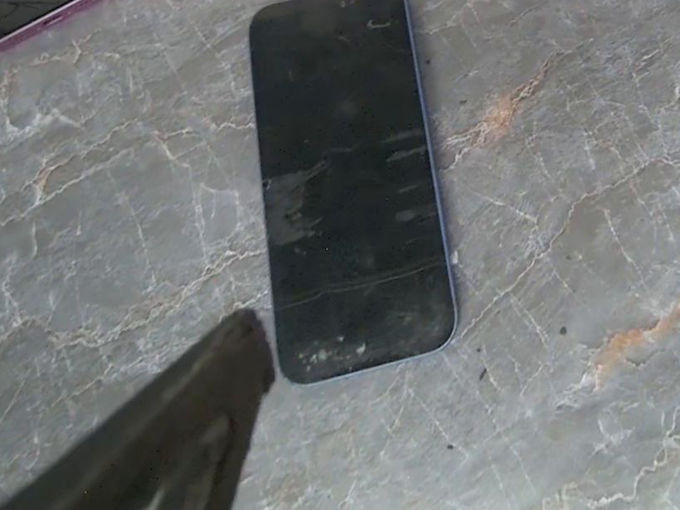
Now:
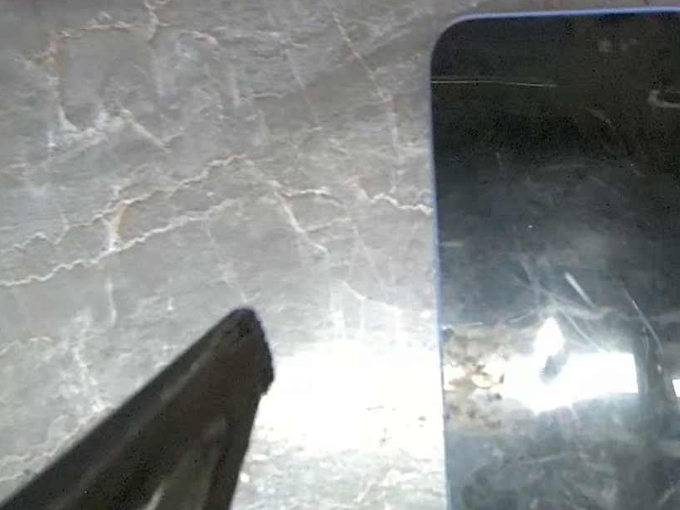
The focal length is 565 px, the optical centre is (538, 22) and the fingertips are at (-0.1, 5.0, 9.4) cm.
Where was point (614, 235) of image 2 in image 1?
[357, 99]
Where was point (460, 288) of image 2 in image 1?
[272, 155]
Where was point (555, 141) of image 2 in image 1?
[320, 57]
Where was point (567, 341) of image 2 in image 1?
[338, 169]
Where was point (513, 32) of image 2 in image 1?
[292, 5]
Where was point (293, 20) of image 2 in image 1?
[169, 34]
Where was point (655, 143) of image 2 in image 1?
[372, 45]
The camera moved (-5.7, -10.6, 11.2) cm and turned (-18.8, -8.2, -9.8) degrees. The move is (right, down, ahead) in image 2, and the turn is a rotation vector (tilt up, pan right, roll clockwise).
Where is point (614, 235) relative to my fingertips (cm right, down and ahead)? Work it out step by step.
Same point in image 1: (357, 99)
Lens distortion: small
Corrected for the turn = (357, 99) rotated by (18.8, 8.2, 9.8) degrees = (446, -112)
Disparity in y = -112 - 235 = -347 px
Pixels from centre = -112 - 22 = -134 px
Depth = (focal length · move down - pixels from centre · move ahead) / disparity = (565 · (-10.6) - (-134) · 11.2) / (-347) = (-5989 - (-1500.8)) / (-347) = -4488.2 / (-347) = 12.9 cm
Right of the camera ≈ 1.7 cm
Down from the camera ≈ 4.6 cm
Offset = (right, down, depth) - fingertips = (1.7, 4.6, 12.9) - (-0.1, 5.0, 9.4) = (1.8, -0.4, 3.5) cm
If I closed now, would that point be between the fingertips? no
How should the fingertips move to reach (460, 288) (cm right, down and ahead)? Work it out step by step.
Same point in image 1: (272, 155)
Lens distortion: small
Corrected for the turn = (272, 155) rotated by (18.8, 8.2, 9.8) degrees = (365, -72)
Disparity in y = -72 - 288 = -360 px
Pixels from centre = -72 - 22 = -94 px
Depth = (focal length · move down - pixels from centre · move ahead) / disparity = (565 · (-10.6) - (-94) · 11.2) / (-360) = (-5989 - (-1052.8)) / (-360) = -4936.2 / (-360) = 13.7 cm
Right of the camera ≈ -1.9 cm
Down from the camera ≈ 6.1 cm
Offset = (right, down, depth) - fingertips = (-1.9, 6.1, 13.7) - (-0.1, 5.0, 9.4) = (-1.8, 1.1, 4.3) cm
If I closed now, would that point be between the fingertips? no
